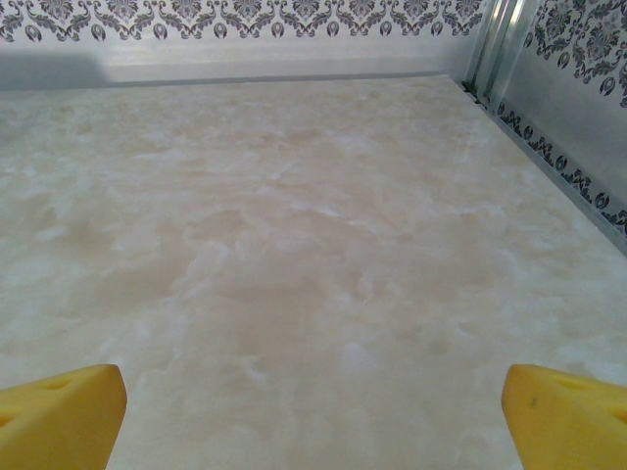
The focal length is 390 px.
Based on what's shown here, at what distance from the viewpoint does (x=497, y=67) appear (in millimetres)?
446

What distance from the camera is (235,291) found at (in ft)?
0.700

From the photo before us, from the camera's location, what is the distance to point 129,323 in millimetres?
196

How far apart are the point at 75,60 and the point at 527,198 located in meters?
0.444

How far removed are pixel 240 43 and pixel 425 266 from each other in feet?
1.052

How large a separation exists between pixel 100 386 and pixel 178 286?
0.134 m

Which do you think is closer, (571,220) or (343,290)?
(343,290)

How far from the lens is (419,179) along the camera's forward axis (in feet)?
0.967

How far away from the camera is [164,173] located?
0.287 metres

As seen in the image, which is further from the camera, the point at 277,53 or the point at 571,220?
the point at 277,53

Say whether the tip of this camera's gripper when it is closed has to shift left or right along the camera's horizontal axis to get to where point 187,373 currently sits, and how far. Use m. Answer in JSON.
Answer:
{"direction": "left", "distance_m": 0.059}

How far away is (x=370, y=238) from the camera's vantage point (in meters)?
0.247

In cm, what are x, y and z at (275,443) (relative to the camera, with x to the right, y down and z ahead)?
(-1.6, 8.5, 15.9)

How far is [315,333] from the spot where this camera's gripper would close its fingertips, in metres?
0.104

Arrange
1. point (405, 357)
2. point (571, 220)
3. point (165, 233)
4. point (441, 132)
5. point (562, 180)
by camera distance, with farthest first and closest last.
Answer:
1. point (562, 180)
2. point (441, 132)
3. point (571, 220)
4. point (165, 233)
5. point (405, 357)

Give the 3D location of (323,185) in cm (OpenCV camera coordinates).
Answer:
(0.7, -4.0, 28.5)

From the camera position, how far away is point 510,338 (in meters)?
0.199

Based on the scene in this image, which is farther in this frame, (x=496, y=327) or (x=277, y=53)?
(x=277, y=53)

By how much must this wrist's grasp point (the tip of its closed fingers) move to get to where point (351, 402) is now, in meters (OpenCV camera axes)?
(0.016, 0.038, 0.079)

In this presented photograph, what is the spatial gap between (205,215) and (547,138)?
0.359m

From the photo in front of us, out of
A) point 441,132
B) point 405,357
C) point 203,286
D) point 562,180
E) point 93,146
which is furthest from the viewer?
point 562,180

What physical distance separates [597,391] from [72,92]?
0.458 metres

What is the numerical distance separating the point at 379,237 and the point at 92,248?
0.581 ft

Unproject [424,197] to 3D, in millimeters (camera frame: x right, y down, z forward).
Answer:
(81, -30, 280)

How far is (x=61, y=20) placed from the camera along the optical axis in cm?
36.8

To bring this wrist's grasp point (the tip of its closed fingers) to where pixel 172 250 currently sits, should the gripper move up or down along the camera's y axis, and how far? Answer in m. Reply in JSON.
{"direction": "up", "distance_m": 0.029}

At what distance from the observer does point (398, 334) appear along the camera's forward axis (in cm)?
19.8
